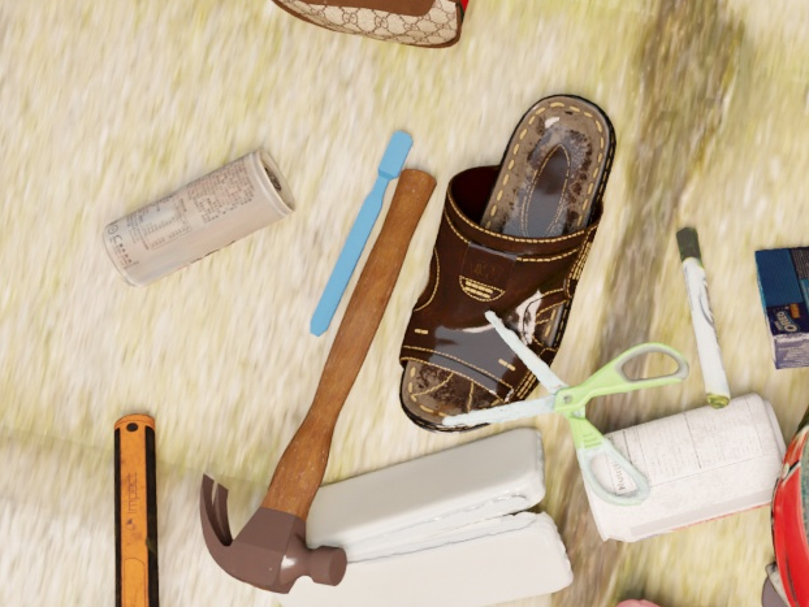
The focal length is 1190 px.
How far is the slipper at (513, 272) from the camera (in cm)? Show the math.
Edge pixels: (558, 95), (451, 431)
True size across the view ≈ 25.3 cm
Apparent size = √((558 - 451)² + (431 - 95)²) = 353 px
Depth = focal length × true size / apparent size = 1190 × 25.3 / 353 = 85.3 cm
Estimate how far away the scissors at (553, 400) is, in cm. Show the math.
Edge pixels: (443, 418), (650, 485)
True size across the view ≈ 14.6 cm
Apparent size = √((650 - 443)² + (485 - 418)²) = 218 px
Depth = focal length × true size / apparent size = 1190 × 14.6 / 218 = 79.7 cm
